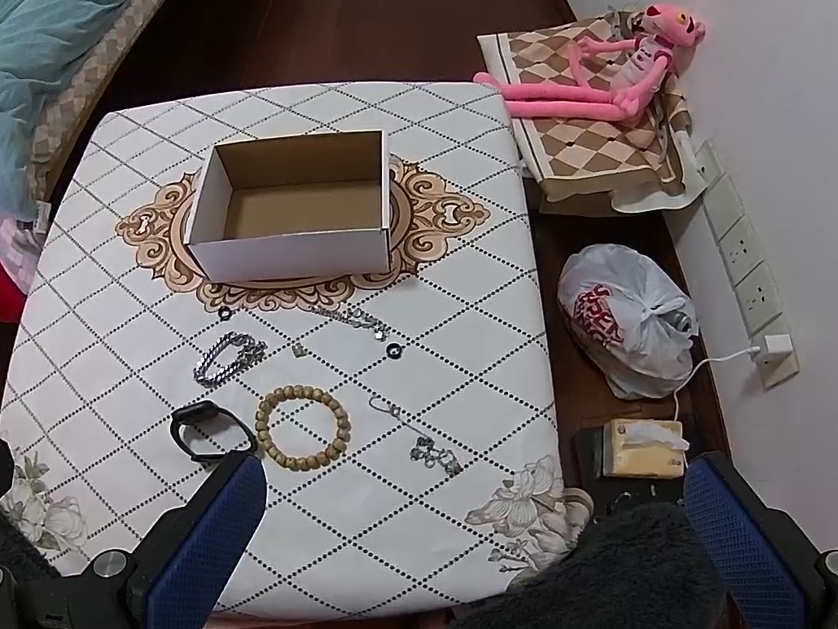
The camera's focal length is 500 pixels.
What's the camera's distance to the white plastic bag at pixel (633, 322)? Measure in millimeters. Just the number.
770
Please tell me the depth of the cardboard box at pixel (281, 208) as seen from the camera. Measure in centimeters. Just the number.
48.2
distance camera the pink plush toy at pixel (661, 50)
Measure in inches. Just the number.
31.4
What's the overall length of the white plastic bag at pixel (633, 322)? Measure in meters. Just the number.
0.314
